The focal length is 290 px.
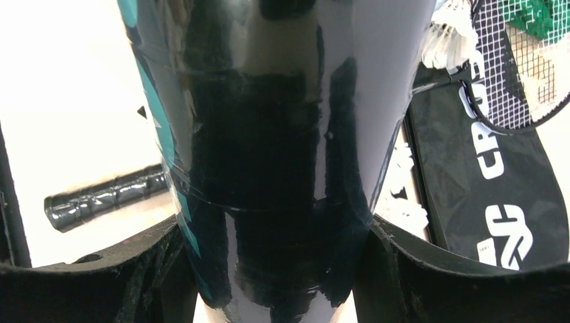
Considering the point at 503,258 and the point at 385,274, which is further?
the point at 503,258

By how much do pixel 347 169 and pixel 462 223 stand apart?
36.6 centimetres

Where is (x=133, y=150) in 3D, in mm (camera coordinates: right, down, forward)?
(-130, -11, 248)

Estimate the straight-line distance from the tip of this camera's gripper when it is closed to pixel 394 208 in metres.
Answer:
0.190

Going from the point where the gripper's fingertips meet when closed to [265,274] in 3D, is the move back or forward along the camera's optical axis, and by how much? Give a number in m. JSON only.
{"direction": "back", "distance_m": 0.065}

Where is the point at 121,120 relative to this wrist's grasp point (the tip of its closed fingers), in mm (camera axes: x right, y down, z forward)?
(-134, -57, 94)

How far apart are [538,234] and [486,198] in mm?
120

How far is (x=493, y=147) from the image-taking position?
0.372 m

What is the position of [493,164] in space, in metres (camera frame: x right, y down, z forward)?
(0.270, 0.001, 0.374)

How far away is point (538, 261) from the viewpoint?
1.354ft

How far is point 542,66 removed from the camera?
14.79 inches

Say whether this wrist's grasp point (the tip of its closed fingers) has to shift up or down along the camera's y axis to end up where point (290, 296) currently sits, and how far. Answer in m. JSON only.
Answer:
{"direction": "down", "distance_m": 0.021}

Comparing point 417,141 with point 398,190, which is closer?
point 398,190

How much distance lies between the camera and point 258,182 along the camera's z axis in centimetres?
6.3

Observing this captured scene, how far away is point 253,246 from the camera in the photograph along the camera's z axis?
7.6 cm

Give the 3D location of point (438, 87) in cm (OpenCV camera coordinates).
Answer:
(17.7, -8.8, 33.3)

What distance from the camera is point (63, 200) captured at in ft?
0.709

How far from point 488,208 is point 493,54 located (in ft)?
0.637

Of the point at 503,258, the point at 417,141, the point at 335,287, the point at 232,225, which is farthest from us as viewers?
the point at 503,258

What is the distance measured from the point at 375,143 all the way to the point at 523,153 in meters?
0.443

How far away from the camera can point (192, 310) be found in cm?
11.8

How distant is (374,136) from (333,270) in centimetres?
4.7

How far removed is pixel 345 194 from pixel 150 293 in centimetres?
6.1

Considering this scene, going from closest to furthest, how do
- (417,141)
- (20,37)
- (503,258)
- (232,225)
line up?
(232,225), (20,37), (417,141), (503,258)

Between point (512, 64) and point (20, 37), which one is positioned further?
point (512, 64)

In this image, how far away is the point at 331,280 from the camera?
0.094m

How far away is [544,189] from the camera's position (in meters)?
0.407
